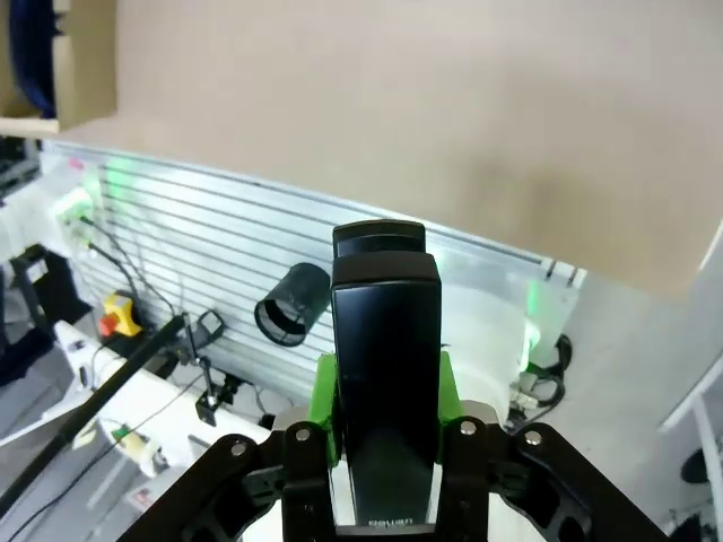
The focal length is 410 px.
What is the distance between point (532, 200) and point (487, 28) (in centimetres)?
13.6

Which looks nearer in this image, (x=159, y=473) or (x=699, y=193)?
(x=699, y=193)

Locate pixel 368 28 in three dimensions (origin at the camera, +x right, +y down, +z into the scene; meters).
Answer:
(0.006, -0.190, 0.273)

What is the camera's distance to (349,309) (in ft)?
0.337

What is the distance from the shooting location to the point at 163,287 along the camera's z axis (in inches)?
29.46

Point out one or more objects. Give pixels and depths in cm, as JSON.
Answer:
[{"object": "box", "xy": [73, 62], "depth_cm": 30.7}, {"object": "black stapler", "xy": [384, 340], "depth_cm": 10.5}]

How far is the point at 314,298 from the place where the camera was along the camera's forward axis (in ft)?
1.847

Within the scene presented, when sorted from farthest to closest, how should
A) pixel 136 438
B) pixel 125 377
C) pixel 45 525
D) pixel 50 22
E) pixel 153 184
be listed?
pixel 45 525 > pixel 136 438 > pixel 153 184 > pixel 125 377 > pixel 50 22

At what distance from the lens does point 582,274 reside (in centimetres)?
45.1

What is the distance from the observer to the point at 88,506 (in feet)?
7.809

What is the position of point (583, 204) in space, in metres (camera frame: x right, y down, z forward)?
(0.174, -0.058, 0.286)

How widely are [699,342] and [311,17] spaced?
1.652 meters

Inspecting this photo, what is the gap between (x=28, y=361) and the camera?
2133 millimetres

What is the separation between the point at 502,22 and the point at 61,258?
2.171 m

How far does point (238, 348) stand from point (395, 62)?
612 mm

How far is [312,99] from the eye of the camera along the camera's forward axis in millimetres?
319

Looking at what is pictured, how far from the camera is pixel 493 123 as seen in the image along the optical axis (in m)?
0.281

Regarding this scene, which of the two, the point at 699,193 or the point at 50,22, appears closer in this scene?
the point at 699,193
